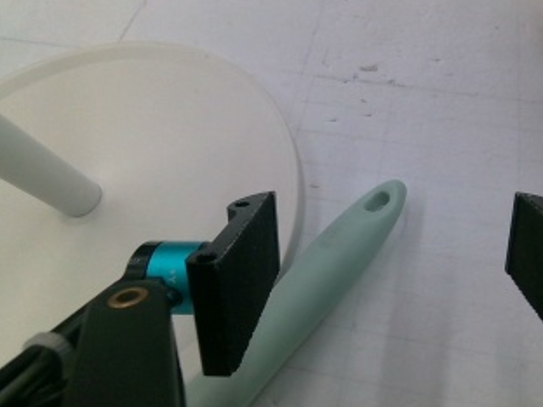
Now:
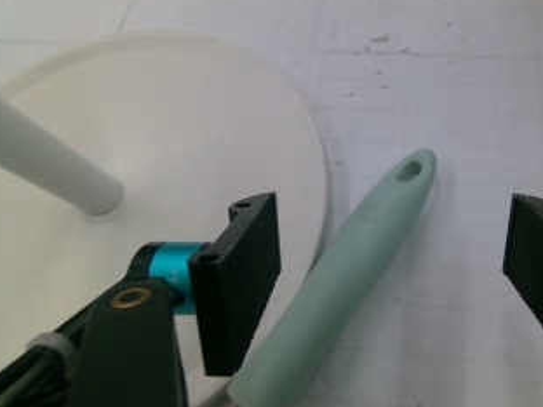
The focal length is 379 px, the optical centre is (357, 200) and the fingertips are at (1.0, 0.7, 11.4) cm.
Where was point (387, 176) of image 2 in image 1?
[355, 204]
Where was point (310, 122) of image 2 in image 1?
[290, 143]
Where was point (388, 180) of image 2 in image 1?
[356, 208]
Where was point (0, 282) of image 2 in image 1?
out of view
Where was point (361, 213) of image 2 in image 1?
[324, 238]
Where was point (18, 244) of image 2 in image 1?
out of view
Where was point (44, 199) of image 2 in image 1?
[23, 197]
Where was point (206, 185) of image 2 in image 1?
[185, 194]
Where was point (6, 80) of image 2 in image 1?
[3, 79]
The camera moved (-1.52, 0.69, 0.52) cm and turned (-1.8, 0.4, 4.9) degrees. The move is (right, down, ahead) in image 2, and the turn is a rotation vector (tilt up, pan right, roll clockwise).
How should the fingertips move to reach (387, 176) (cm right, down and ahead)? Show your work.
In image 1: (355, 204)
Lens distortion: small
Without the rotation = (355, 204) rotated by (1.8, -0.4, -4.9) degrees = (352, 192)
Parallax in x = 352 - 387 = -35 px
Pixels from centre = 352 - 357 = -5 px
Depth = (focal length · move right - pixels from centre · move ahead) / parallax = (379 · (-1.52) - (-5) · 0.52) / (-35) = (-576.08 - (-2.6)) / (-35) = -573.48 / (-35) = 16.4 cm
Right of the camera = (x - centre x) · depth / focal length = (387 - 357) · 16.4 / 379 = 1.3 cm
Down from the camera = (y - centre y) · depth / focal length = (176 - 200) · 16.4 / 379 = -1.0 cm
From the fingertips = (right, down, depth) - fingertips = (1.3, -1.0, 16.4) - (1.0, 0.7, 11.4) = (0.3, -1.7, 5.0) cm
Between the fingers? no
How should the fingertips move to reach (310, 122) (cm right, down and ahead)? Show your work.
In image 1: (290, 143)
Lens distortion: small
Without the rotation = (290, 143) rotated by (1.8, -0.4, -4.9) degrees = (282, 137)
Parallax in x = 282 - 310 = -28 px
Pixels from centre = 282 - 357 = -75 px
Depth = (focal length · move right - pixels from centre · move ahead) / parallax = (379 · (-1.52) - (-75) · 0.52) / (-28) = (-576.08 - (-39)) / (-28) = -537.08 / (-28) = 19.2 cm
Right of the camera = (x - centre x) · depth / focal length = (310 - 357) · 19.2 / 379 = -2.4 cm
Down from the camera = (y - centre y) · depth / focal length = (122 - 200) · 19.2 / 379 = -4.0 cm
From the fingertips = (right, down, depth) - fingertips = (-2.4, -4.0, 19.2) - (1.0, 0.7, 11.4) = (-3.4, -4.7, 7.8) cm
Between the fingers? no
